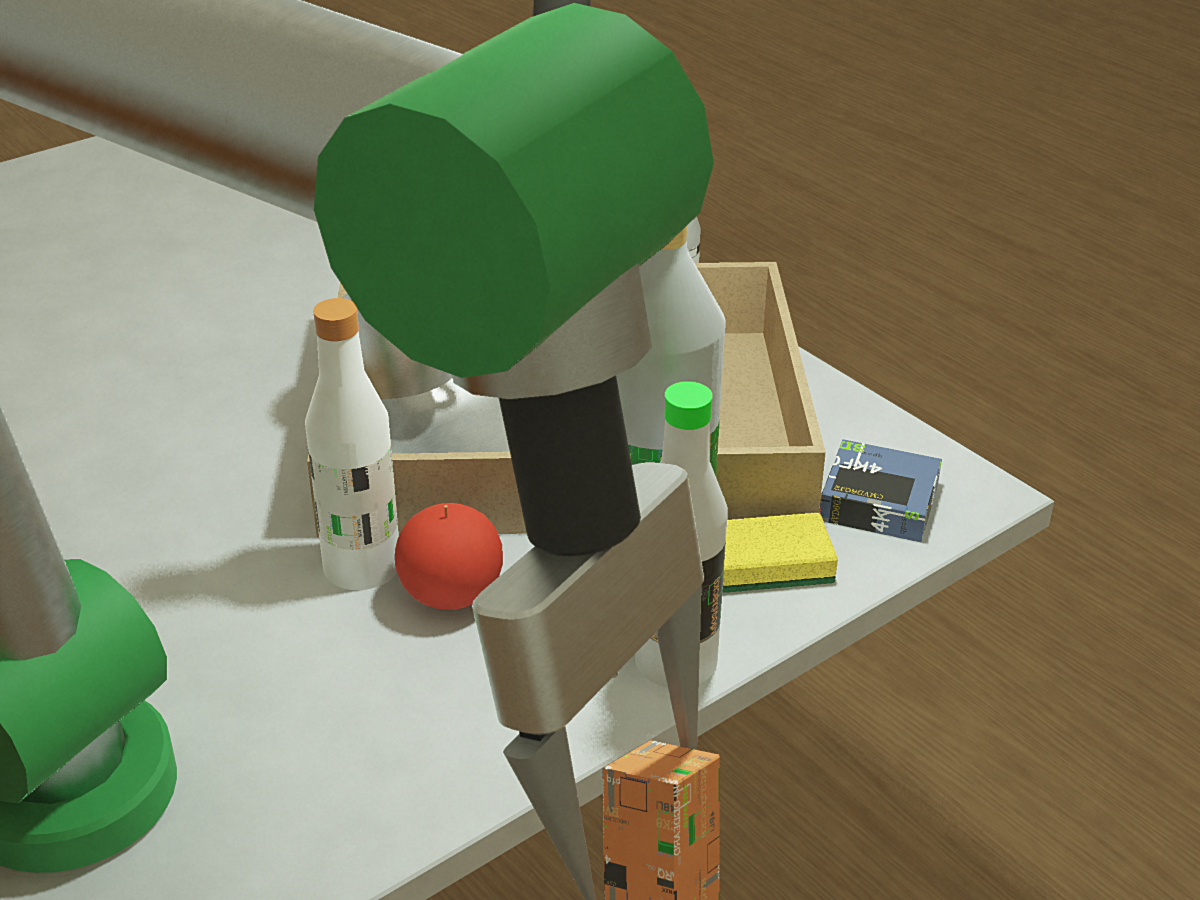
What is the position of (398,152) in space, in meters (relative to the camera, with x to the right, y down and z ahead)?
(-0.069, -0.102, 0.549)

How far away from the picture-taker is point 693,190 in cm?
61.4

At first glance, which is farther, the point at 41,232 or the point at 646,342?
the point at 41,232

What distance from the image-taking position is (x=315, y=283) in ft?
5.226

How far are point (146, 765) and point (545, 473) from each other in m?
0.519

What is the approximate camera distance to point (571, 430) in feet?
2.028

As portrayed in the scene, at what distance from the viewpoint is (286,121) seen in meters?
0.595

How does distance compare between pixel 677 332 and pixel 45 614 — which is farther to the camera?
pixel 677 332

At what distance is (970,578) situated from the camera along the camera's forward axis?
228.1 centimetres

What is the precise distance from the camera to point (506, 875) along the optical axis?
184.9cm

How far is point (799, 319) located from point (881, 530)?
161.2 centimetres

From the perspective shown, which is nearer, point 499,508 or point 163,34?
point 163,34

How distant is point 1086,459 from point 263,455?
1565 millimetres

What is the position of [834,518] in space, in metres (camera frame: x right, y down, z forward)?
(0.188, 0.055, 1.283)

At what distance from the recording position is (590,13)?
608mm

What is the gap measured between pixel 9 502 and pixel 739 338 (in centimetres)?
77.2

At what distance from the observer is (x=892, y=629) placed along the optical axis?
7.195 ft
